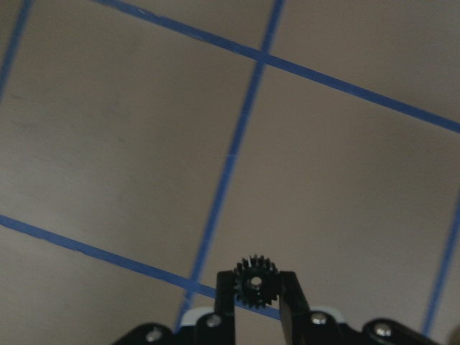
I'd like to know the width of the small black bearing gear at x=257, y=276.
~1.9 cm.
